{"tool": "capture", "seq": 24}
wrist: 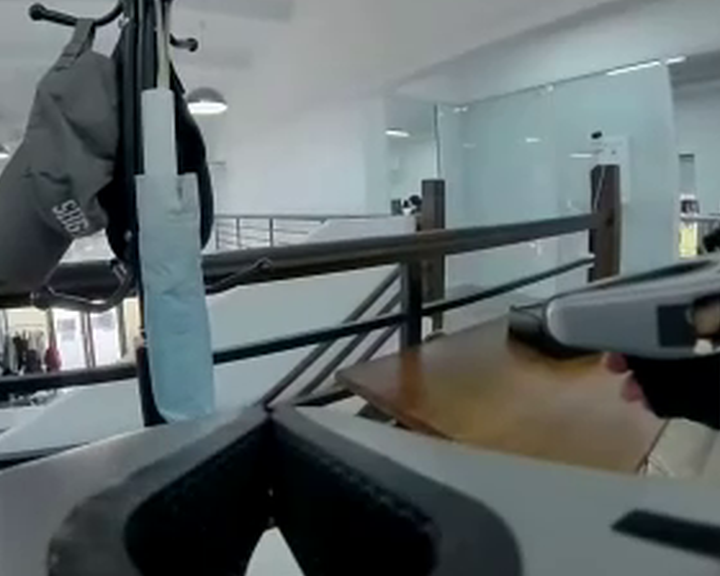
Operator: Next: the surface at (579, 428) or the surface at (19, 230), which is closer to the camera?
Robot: The surface at (19, 230)
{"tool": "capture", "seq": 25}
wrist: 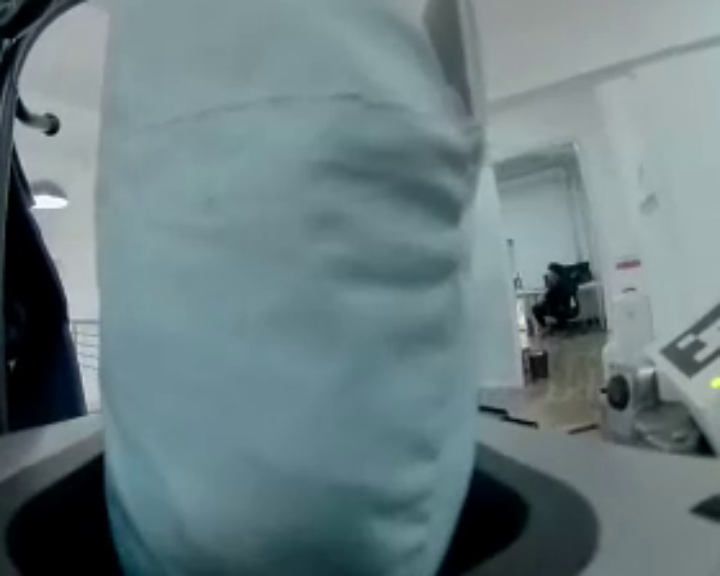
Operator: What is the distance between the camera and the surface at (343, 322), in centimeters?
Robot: About 6.5 cm
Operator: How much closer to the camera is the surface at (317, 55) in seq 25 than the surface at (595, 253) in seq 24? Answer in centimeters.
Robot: 227.6 cm
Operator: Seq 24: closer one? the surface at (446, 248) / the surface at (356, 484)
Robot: The surface at (356, 484)
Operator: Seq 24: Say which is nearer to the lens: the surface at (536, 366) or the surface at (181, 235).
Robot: The surface at (181, 235)
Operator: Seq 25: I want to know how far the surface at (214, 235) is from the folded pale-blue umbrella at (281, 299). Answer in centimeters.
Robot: About 1.5 cm
